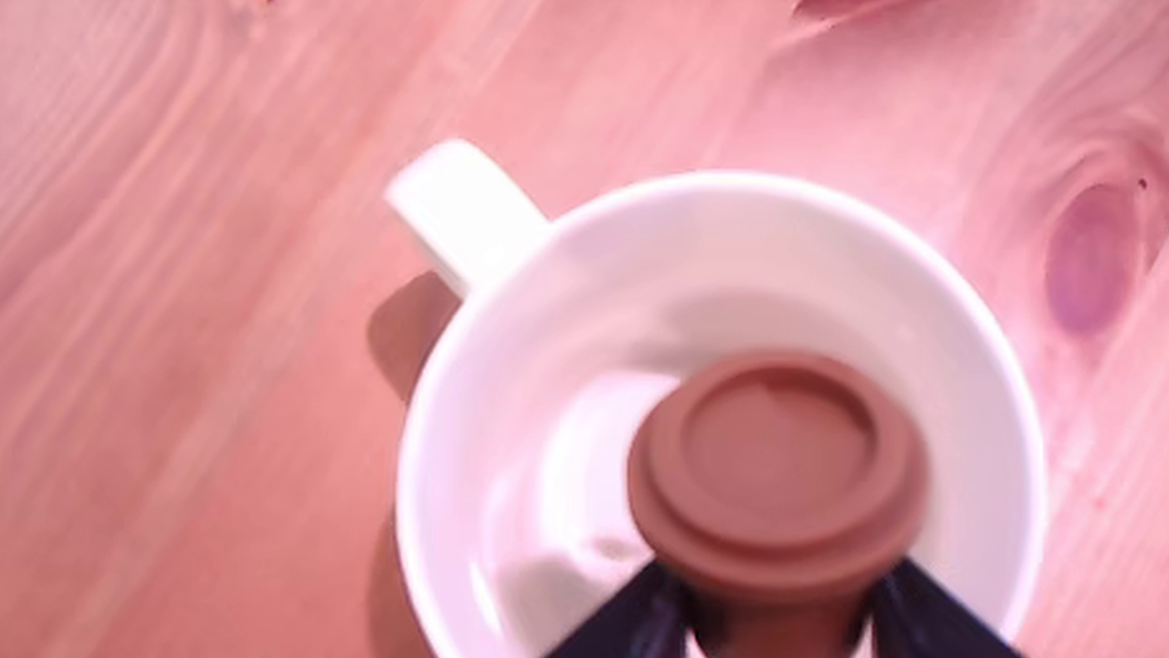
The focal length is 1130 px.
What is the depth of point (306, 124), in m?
0.231
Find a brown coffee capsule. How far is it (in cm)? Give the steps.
Location: (779, 470)
Endpoints: (715, 363), (857, 630)
Span in the image = √((857 − 715)² + (630 − 363)²) = 302 px
Physical span ≈ 3.2 cm
Depth = focal length × physical span ÷ span in the image = 1130 × 3.2 ÷ 302 = 12.0 cm
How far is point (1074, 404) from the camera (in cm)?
23.2
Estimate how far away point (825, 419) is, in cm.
11.7
